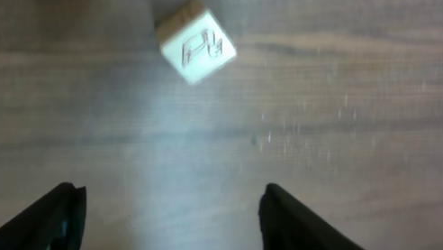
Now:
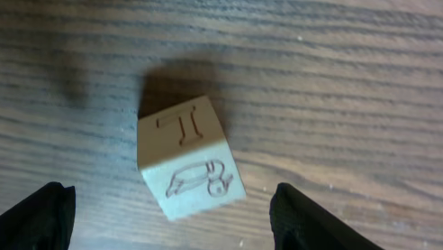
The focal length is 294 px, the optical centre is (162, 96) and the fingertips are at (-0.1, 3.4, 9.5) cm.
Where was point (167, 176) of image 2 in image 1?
[179, 51]
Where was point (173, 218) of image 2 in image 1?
[192, 83]
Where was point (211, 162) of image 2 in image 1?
[205, 32]
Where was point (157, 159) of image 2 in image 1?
[169, 39]
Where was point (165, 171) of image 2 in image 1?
[176, 47]
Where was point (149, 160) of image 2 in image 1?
[165, 42]
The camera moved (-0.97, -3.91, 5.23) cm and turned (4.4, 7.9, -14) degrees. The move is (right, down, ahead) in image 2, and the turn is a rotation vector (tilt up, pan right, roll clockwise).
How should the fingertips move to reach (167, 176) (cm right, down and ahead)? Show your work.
Match in image 1: (179, 51)
Lens distortion: small
Without the rotation = (179, 51) rotated by (-4.4, -7.9, 14) degrees = (146, 74)
Shift in y = 74 - 176 = -102 px
Pixels from centre = 74 - 96 = -22 px
Depth = (focal length * move down - pixels from centre * move ahead) / shift = (294 * (-3.91) - (-22) * 5.23) / (-102) = (-1149.54 - (-115.06)) / (-102) = -1034.48 / (-102) = 10.1 cm
Right of the camera = (x - centre x) * depth / focal length = (167 - 162) * 10.1 / 294 = 0.2 cm
Down from the camera = (y - centre y) * depth / focal length = (176 - 96) * 10.1 / 294 = 2.7 cm
Offset = (right, down, depth) - fingertips = (0.2, 2.7, 10.1) - (-0.1, 3.4, 9.5) = (0.3, -0.7, 0.6) cm
Would closing now pinch that exact spot? maybe
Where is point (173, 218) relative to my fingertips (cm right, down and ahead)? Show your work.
Match in image 1: (192, 83)
Lens distortion: small
Without the rotation = (192, 83) rotated by (-4.4, -7.9, 14) degrees = (151, 108)
Shift in y = 108 - 218 = -110 px
Pixels from centre = 108 - 96 = 12 px
Depth = (focal length * move down - pixels from centre * move ahead) / shift = (294 * (-3.91) - 12 * 5.23) / (-110) = (-1149.54 - 62.76) / (-110) = -1212.3 / (-110) = 11.0 cm
Right of the camera = (x - centre x) * depth / focal length = (173 - 162) * 11.0 / 294 = 0.4 cm
Down from the camera = (y - centre y) * depth / focal length = (218 - 96) * 11.0 / 294 = 4.6 cm
Offset = (right, down, depth) - fingertips = (0.4, 4.6, 11.0) - (-0.1, 3.4, 9.5) = (0.5, 1.2, 1.5) cm
Would closing now pinch that exact spot? maybe
